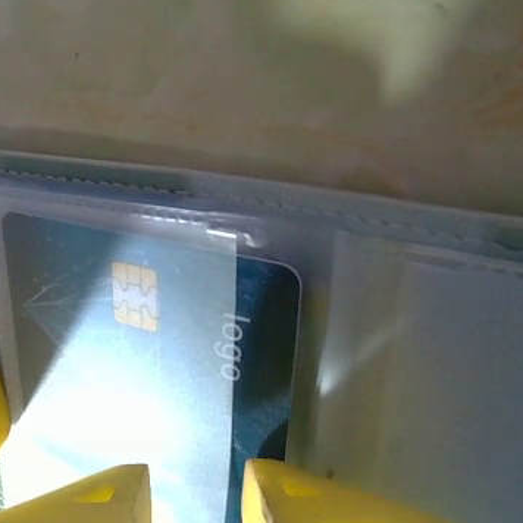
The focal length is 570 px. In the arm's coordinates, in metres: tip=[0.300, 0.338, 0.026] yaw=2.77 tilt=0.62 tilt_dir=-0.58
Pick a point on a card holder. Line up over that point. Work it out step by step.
Card holder: at (473, 385)
Where the gripper would land: (213, 476)
Error right in the picture ≈ 0.037 m
Error up in the picture ≈ 0.026 m
Picture right, in the arm's axes = (cos(yaw), sin(yaw)) = (cos(2.77), sin(2.77)) = (-0.932, 0.363)
Picture up, in the arm's axes = (-sin(yaw), cos(yaw)) = (-0.363, -0.932)
Move = error right × picture right + error up × picture up = 0.037 × (-0.932, 0.363) + 0.026 × (-0.363, -0.932) = (-0.044, -0.011) m
Goal = tip + move = (0.300, 0.338) + (-0.044, -0.011) = (0.256, 0.327) m
Distance to move = √((-0.044)² + (-0.011)²) = 0.045 m
Lined up before the move (within 0.02 m)? 0.045 ≥ 0.02, so no
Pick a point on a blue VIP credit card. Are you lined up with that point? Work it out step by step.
Blue VIP credit card: at (157, 341)
Where the gripper would land: (213, 476)
Error right in the picture ≈ -0.009 m
Error up in the picture ≈ 0.023 m
Picture right, in the arm's axes = (cos(yaw), sin(yaw)) = (cos(2.77), sin(2.77)) = (-0.932, 0.363)
Picture up, in the arm's axes = (-sin(yaw), cos(yaw)) = (-0.363, -0.932)
Move = error right × picture right + error up × picture up = -0.009 × (-0.932, 0.363) + 0.023 × (-0.363, -0.932) = (0.000, -0.025) m
Goal = tip + move = (0.300, 0.338) + (0.000, -0.025) = (0.300, 0.313) m
Distance to move = √(0.000² + (-0.025)²) = 0.025 m
Lined up (within 0.02 m)? 0.025 ≥ 0.02, so no
